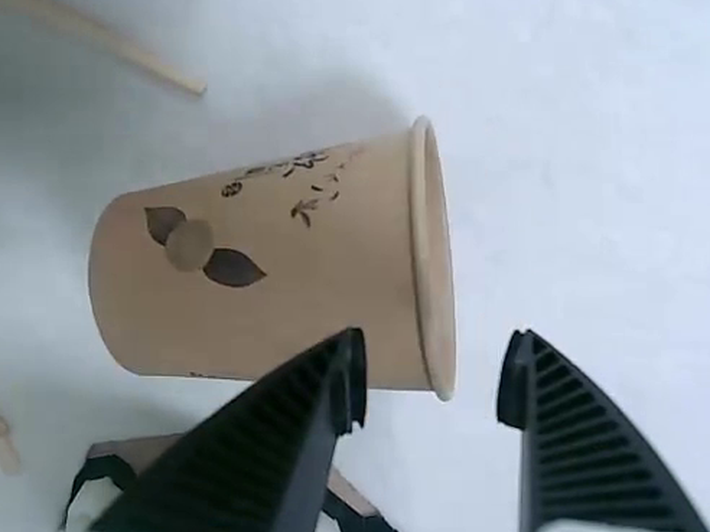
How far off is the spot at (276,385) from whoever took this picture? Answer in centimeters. 12
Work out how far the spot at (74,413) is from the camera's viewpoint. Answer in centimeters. 24
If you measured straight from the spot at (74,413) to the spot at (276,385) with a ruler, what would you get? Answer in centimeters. 15
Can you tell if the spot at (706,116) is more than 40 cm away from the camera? no
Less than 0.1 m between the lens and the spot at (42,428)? no
